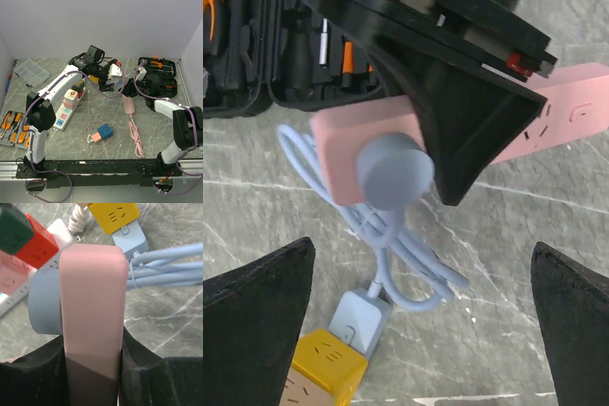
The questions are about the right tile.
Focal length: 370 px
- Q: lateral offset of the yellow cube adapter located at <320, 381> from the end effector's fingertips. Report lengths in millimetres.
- left: 82mm
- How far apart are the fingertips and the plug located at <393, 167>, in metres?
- roughly 0.041m
